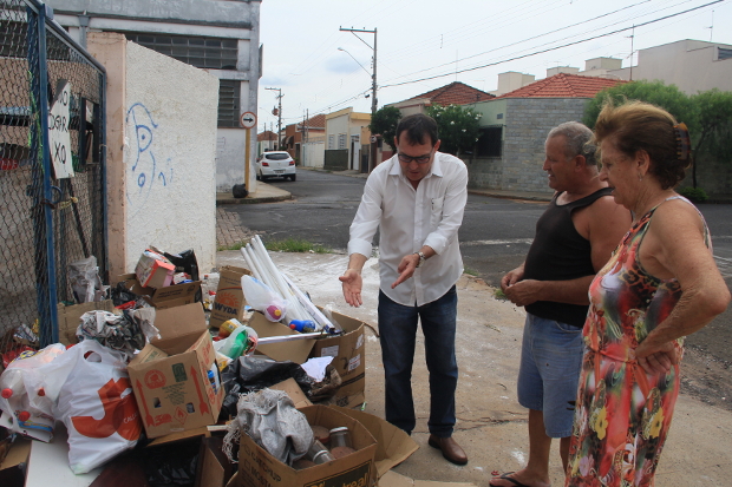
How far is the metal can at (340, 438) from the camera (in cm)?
233.4
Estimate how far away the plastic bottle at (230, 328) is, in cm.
379.3
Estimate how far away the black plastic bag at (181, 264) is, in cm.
479.7
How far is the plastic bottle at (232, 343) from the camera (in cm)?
333.0
